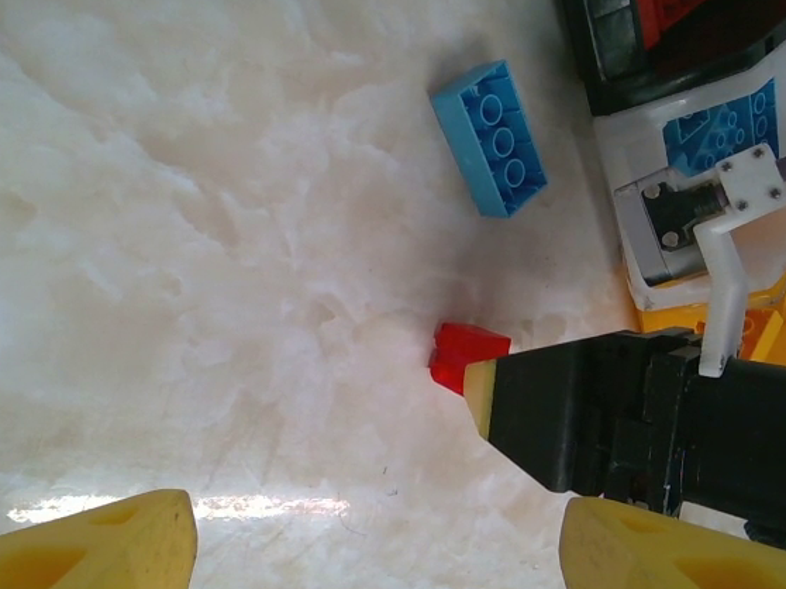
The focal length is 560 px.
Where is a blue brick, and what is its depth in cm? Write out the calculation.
Pixel: (479, 113)
Opposite edges: (454, 157), (529, 127)
Size in the image = √((529 − 454)² + (157 − 127)²) = 81 px
Actual size ≈ 3.8 cm
Depth = focal length × actual size / size in the image = 560 × 3.8 / 81 = 26.3 cm
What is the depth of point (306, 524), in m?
0.269
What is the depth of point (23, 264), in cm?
18.4
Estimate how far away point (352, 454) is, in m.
0.274
